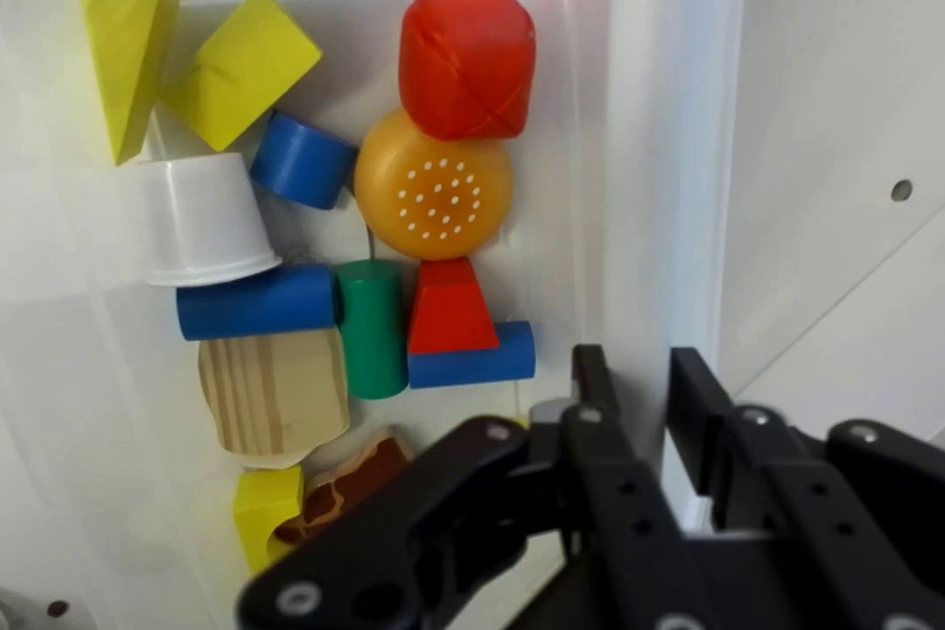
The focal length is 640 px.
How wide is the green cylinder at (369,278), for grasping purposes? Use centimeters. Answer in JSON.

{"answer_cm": 2.8}

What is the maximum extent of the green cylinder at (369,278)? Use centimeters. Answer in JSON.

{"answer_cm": 6.5}

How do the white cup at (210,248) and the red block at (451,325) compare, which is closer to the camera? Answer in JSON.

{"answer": "white cup"}

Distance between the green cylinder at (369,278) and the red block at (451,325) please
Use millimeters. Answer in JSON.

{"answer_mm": 41}

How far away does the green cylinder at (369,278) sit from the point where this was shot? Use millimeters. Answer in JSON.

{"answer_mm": 278}

